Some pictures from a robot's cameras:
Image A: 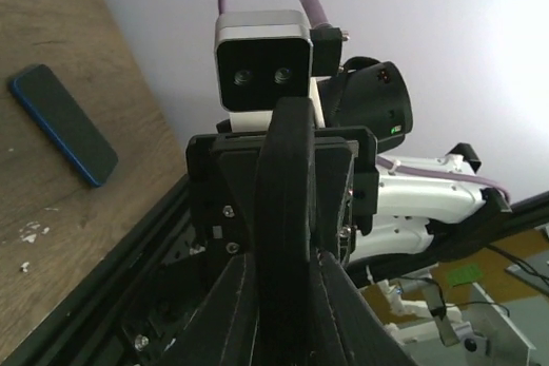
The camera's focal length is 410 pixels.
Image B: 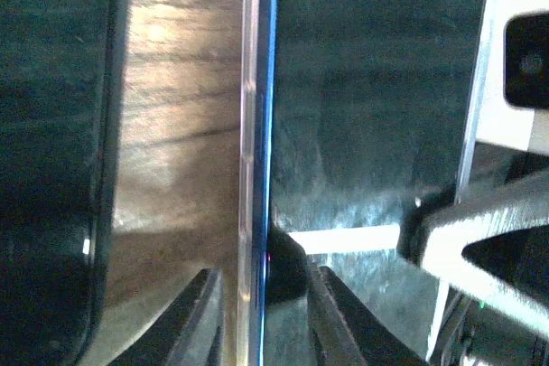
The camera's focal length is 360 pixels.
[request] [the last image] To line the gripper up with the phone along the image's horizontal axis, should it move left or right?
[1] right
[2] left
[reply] 1
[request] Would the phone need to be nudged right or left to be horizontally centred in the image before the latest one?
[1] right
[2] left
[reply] 1
